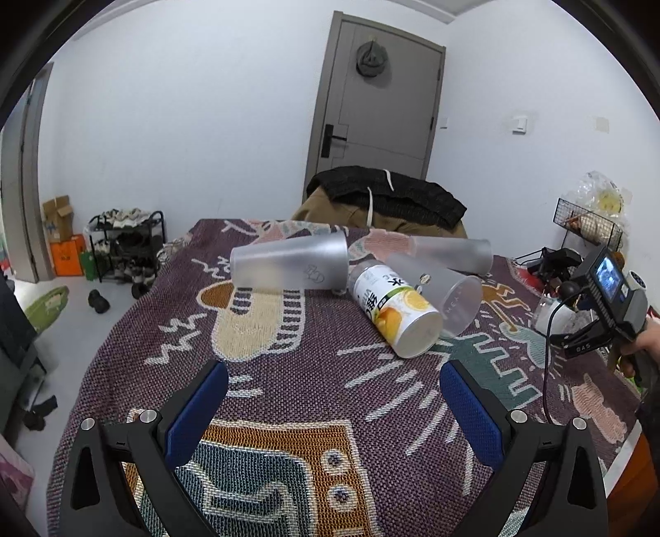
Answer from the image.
Suppose a sheet of paper hides the photo's left half. Would most of the cup be hidden?
A. no B. yes

A

To bring the frosted tumbler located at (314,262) into the middle of the view after focusing on the cup, should I tell the operator to pan left or right?
A. right B. left

B

If a second camera were placed far out along the first camera's view direction, facing back at it, which object would it see as closer, the cup or the frosted tumbler?
A. the cup B. the frosted tumbler

A

